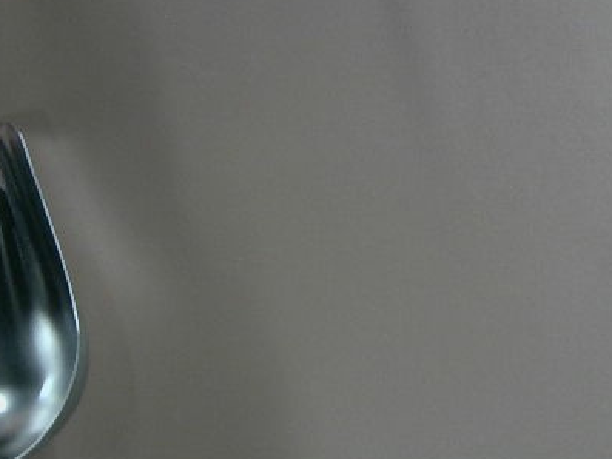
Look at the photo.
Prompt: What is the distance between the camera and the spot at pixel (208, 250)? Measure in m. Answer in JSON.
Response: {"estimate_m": 0.325}

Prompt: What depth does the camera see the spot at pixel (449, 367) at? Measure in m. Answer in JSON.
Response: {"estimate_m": 0.316}

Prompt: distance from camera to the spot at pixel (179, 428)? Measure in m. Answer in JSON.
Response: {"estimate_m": 0.332}

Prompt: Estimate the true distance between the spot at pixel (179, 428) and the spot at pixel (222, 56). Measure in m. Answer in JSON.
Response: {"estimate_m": 0.167}

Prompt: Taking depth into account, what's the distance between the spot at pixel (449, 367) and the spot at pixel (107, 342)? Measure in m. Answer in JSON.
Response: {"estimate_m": 0.152}

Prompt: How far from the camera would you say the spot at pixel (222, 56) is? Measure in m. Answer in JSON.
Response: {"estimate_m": 0.319}

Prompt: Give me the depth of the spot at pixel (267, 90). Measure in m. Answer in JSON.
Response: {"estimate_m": 0.317}

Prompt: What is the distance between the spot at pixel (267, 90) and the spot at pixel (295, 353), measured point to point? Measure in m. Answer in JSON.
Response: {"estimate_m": 0.118}

